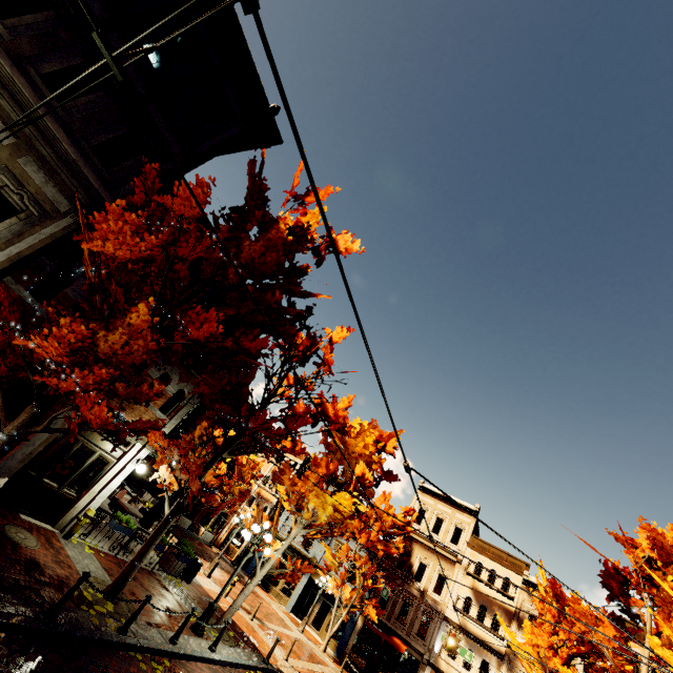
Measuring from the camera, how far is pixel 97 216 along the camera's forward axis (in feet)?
21.9

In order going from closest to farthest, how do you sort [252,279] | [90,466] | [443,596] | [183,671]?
[252,279], [183,671], [90,466], [443,596]

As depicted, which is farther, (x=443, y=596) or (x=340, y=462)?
(x=443, y=596)

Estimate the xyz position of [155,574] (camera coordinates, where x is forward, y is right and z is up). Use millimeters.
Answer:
(13211, -7122, -9351)

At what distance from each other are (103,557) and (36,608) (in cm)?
533

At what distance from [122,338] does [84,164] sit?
569 cm

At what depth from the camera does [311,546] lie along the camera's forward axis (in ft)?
98.3

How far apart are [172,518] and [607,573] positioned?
14.4m

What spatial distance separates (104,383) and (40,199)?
6.00 m

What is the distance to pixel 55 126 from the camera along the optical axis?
26.7 ft

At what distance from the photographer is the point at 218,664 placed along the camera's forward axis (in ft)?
33.7

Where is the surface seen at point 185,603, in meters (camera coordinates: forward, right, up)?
(12.63, -5.67, -10.01)

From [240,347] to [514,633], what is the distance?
85.2ft

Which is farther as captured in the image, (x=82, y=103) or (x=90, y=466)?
(x=90, y=466)

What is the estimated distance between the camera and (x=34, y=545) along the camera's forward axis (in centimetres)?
868

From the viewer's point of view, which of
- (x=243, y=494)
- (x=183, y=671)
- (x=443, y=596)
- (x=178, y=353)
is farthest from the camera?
(x=243, y=494)

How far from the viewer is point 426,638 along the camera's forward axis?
2394cm

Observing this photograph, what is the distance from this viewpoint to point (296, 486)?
13180mm

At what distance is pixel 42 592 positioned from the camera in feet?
23.7

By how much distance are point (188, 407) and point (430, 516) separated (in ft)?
81.9

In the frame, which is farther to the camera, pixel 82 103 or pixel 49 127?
pixel 82 103

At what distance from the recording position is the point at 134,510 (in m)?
15.8

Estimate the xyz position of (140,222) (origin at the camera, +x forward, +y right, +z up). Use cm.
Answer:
(611, -356, 207)
